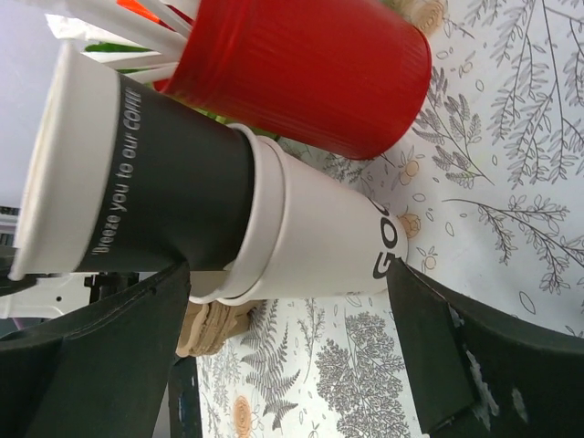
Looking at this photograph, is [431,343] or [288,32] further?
[288,32]

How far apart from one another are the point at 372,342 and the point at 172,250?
166 mm

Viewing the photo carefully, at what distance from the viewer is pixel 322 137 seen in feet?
0.779

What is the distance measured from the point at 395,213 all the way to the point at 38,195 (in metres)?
0.204

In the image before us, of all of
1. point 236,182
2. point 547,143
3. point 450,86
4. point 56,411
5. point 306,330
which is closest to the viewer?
point 56,411

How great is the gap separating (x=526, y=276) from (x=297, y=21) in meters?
0.169

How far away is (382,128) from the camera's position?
0.788 feet

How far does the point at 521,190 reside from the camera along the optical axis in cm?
18.0

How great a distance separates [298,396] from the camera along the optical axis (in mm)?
303

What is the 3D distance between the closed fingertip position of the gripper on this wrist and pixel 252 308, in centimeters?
25.3

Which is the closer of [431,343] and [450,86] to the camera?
[431,343]

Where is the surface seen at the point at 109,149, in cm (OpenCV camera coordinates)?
(-5.5, -2.2, 10.7)

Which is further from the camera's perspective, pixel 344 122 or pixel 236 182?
pixel 344 122

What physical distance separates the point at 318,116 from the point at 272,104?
32 mm

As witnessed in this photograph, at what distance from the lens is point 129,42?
221mm

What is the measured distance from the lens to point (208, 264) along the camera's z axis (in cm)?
15.2

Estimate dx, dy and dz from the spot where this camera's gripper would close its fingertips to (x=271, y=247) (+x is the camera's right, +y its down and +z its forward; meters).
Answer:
(-0.007, -0.009, 0.000)

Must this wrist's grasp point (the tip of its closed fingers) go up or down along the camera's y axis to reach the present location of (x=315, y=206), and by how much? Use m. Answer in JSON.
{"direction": "up", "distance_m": 0.026}

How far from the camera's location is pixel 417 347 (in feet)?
0.374

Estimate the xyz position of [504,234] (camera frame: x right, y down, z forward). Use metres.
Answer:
(0.110, 0.006, 0.184)

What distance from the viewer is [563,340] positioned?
0.069 m

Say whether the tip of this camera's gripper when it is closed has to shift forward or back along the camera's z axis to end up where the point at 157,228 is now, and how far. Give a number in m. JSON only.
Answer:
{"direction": "back", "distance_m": 0.025}

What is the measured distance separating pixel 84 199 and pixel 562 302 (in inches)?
7.70

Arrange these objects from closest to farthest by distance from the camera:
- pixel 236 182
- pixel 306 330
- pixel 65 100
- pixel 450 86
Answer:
pixel 65 100, pixel 236 182, pixel 450 86, pixel 306 330

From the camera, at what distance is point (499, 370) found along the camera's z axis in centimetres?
6.9

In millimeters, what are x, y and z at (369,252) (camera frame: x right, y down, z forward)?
(41, 16, 193)
